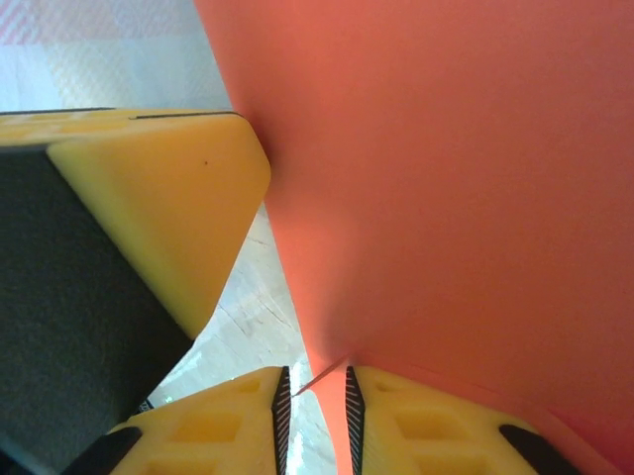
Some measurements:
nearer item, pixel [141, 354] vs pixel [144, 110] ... pixel [141, 354]
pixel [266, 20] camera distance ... 2.9 in
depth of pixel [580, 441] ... 2.3 in
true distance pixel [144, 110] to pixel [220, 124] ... 1.0 in
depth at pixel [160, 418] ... 2.6 in
